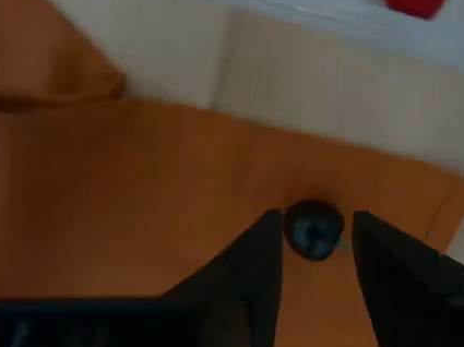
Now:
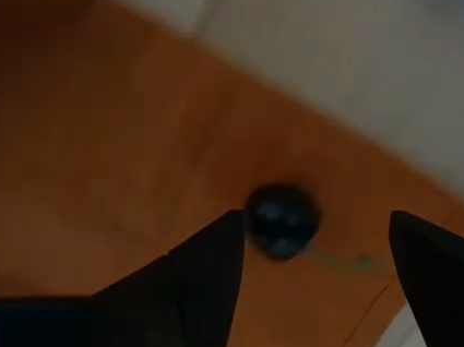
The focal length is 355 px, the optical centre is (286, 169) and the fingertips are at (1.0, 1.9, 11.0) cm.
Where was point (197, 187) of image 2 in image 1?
[244, 219]
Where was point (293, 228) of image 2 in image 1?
[324, 231]
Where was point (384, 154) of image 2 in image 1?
[382, 154]
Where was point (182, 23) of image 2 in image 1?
[201, 101]
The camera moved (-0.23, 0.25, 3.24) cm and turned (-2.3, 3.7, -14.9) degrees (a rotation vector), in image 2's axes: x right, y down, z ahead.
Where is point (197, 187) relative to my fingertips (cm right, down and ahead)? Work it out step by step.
In image 1: (244, 219)
Lens distortion: small, but the shift is too small to rely on once the turn is undone
Depth ≈ 12.4 cm
Right of the camera = (x − centre x) × depth ÷ focal length = (197 − 286) × 12.4 ÷ 355 = -3.1 cm
Down from the camera = (y − centre y) × depth ÷ focal length = (187 − 169) × 12.4 ÷ 355 = 0.6 cm
From the fingertips = (right, down, depth) − fingertips = (-3.1, 0.6, 12.4) − (1.0, 1.9, 11.0) = (-4.1, -1.3, 1.4) cm
Between the fingers? no
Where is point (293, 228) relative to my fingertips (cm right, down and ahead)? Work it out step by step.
In image 1: (324, 231)
Lens distortion: small
With the camera's turn undone = (324, 231) rotated by (2.3, -3.7, 14.9) degrees = (286, 221)
Shift in x = 286 − 293 = -7 px, too small to triangulate
Depth ≈ 12.5 cm
Right of the camera = (x − centre x) × depth ÷ focal length = (293 − 286) × 12.5 ÷ 355 = 0.2 cm
Down from the camera = (y − centre y) × depth ÷ focal length = (228 − 169) × 12.5 ÷ 355 = 2.1 cm
From the fingertips = (right, down, depth) − fingertips = (0.2, 2.1, 12.5) − (1.0, 1.9, 11.0) = (-0.8, 0.2, 1.5) cm
Between the fingers? maybe
